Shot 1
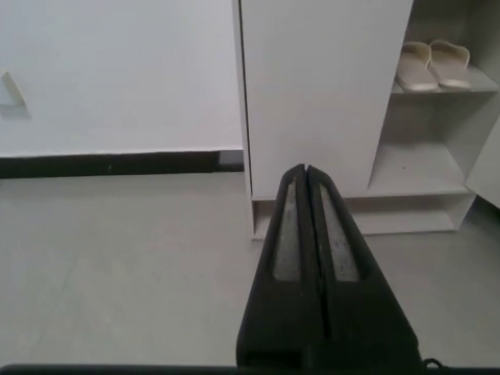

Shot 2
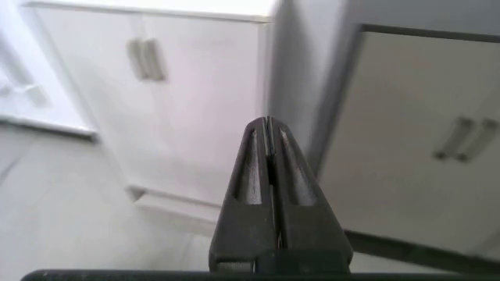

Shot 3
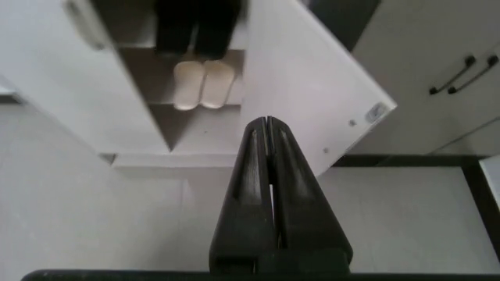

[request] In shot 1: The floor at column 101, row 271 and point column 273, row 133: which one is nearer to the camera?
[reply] Point column 273, row 133
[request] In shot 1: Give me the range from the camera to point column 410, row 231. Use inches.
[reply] Approx. 30.4 in
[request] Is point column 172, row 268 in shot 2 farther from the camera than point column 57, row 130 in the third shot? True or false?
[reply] False
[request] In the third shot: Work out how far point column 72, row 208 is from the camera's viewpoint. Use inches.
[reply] Approx. 37.0 in
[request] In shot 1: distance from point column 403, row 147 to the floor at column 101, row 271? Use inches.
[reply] Approx. 29.3 in
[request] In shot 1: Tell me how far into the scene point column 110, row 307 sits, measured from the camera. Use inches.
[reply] Approx. 27.5 in
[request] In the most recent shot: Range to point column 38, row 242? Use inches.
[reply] Approx. 34.8 in
